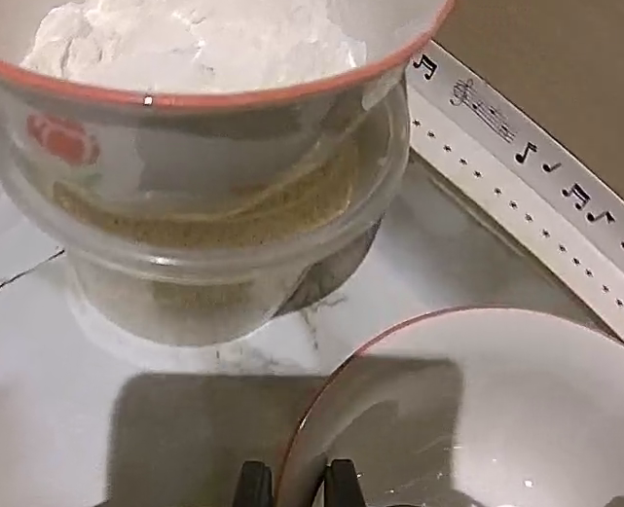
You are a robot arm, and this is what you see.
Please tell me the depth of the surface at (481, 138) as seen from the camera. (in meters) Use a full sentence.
In this image, the depth of the surface at (481, 138) is roughly 0.208 m.
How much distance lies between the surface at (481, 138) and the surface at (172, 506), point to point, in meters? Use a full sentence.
The surface at (481, 138) and the surface at (172, 506) are 0.136 m apart.
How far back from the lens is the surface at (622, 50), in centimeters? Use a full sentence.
The depth of the surface at (622, 50) is 16.4 cm.
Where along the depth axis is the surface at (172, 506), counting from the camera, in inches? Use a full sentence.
The camera is separated from the surface at (172, 506) by 7.4 in.
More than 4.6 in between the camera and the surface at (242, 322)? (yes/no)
Yes.
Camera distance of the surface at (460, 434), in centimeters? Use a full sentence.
The estimated depth of the surface at (460, 434) from the camera is 17.8 cm.
